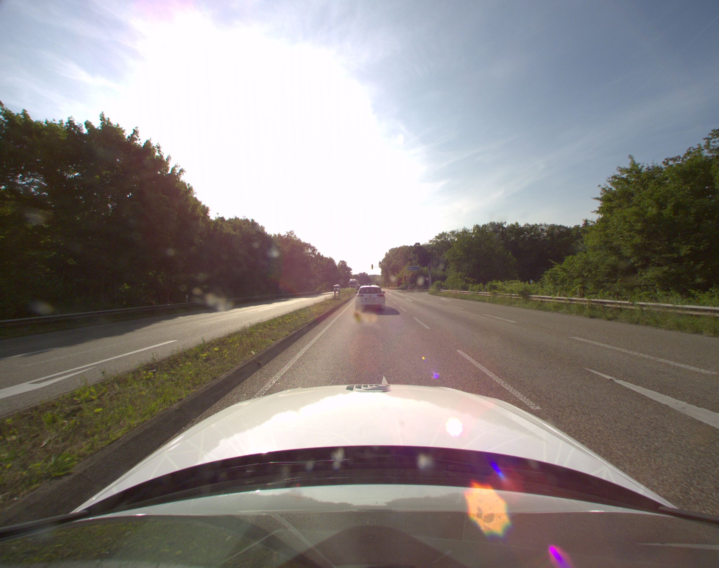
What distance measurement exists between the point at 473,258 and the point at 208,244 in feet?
131

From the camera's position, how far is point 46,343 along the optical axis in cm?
914

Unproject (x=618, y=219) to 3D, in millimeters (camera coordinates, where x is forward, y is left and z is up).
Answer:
(12718, -11993, 2930)

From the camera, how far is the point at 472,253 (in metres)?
43.5

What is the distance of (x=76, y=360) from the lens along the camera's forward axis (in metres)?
5.96

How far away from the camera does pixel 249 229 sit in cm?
4142

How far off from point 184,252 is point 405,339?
1171 inches

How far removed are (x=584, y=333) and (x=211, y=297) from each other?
1394 inches

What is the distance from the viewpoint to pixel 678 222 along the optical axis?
11.0m

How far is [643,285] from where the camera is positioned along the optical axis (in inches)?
483

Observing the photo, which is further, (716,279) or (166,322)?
(166,322)

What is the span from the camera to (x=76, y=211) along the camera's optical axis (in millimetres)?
18532

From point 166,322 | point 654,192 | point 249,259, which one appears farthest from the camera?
point 249,259

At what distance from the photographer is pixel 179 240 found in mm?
24761

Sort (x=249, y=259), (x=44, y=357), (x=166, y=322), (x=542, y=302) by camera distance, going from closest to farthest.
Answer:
(x=44, y=357) < (x=166, y=322) < (x=542, y=302) < (x=249, y=259)

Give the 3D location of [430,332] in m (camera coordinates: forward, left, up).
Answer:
(8.34, -2.03, -1.54)

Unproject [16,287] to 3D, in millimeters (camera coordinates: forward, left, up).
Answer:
(14446, 18707, -266)

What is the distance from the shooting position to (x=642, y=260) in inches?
449

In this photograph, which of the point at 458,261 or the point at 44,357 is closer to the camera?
the point at 44,357

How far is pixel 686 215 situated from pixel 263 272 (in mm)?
44617

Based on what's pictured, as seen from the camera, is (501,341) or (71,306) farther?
(71,306)

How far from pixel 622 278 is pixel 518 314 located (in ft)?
17.1

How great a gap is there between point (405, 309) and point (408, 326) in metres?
6.42
